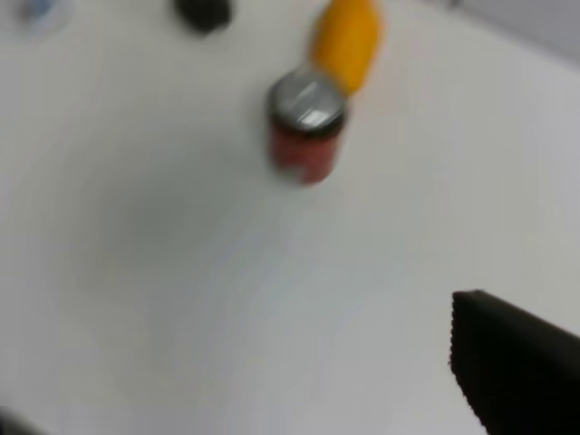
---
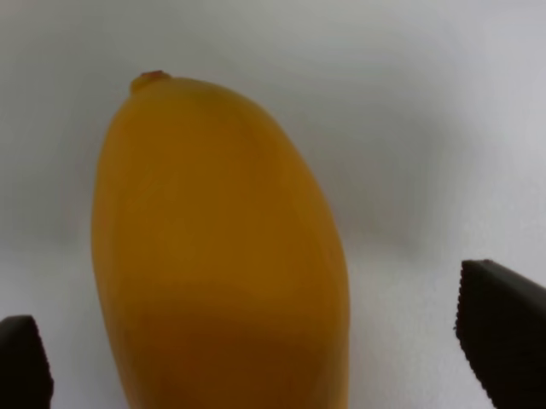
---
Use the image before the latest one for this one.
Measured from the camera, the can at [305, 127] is 15.6 inches away.
